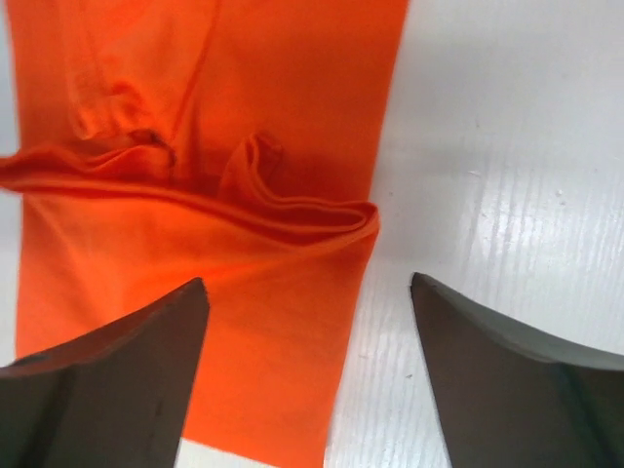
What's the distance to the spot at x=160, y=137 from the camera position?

Approximately 8.6 inches

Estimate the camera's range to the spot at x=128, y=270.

Approximately 9.3 inches

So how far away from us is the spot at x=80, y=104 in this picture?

Approximately 8.7 inches

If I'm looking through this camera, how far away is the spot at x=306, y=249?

Approximately 8.2 inches

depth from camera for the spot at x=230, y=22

Approximately 8.1 inches

